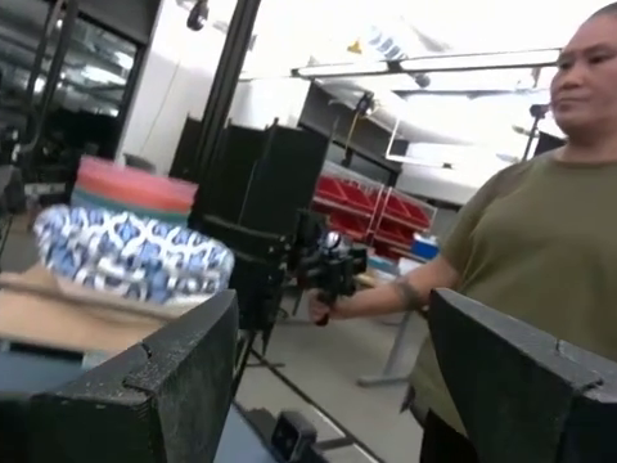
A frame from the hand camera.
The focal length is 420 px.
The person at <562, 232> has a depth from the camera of 69.6 centimetres.
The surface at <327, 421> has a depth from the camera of 284.6 centimetres.
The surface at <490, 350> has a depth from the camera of 7.9 centimetres.
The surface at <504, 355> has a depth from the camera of 7.4 centimetres.
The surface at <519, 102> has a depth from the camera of 528.8 centimetres.
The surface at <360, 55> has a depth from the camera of 496.5 centimetres.
